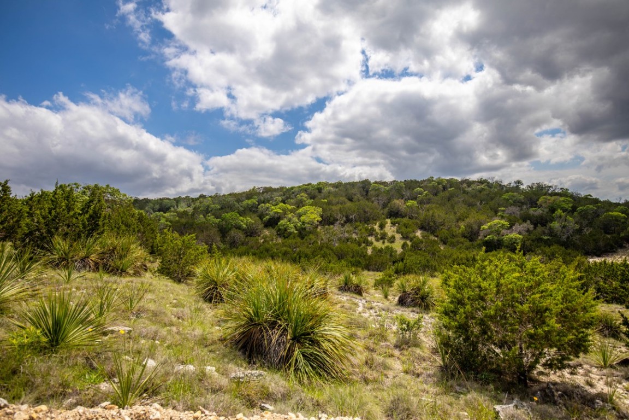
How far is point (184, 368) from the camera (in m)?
4.215
